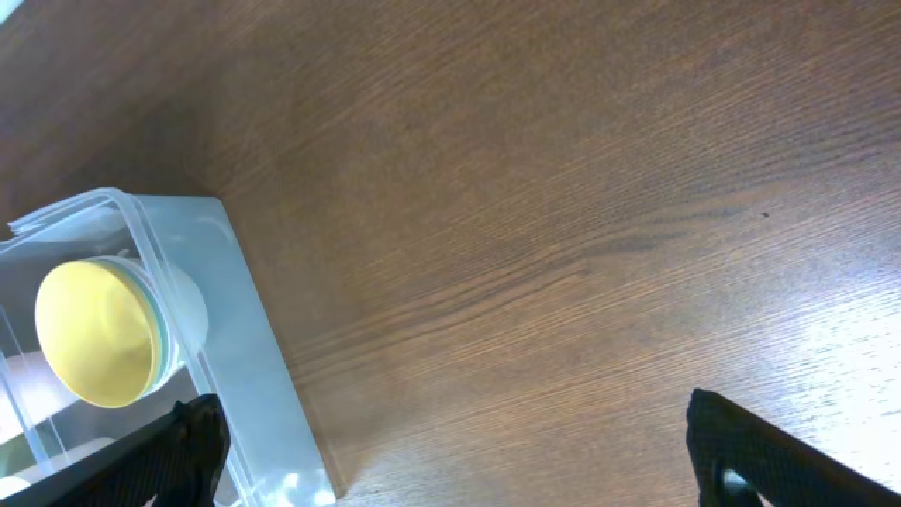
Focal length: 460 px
Looking at the image, is the yellow bowl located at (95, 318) situated on the gripper's left or right? -> Left.
How much reach is still needed along the approach axis to get level with the container located at (164, 237)? Roughly is fine. Say it as you would aloud. -> Twenty-one centimetres.
Would moving the gripper 10 centimetres in its pointing direction leave it still before the yellow bowl? Write 1 for yes and 0 for no. -> 1
In the left-right direction, how far is the container located at (164, 237) from the fingers? Roughly is fine. Say it as you would aloud. -> Nineteen centimetres left.
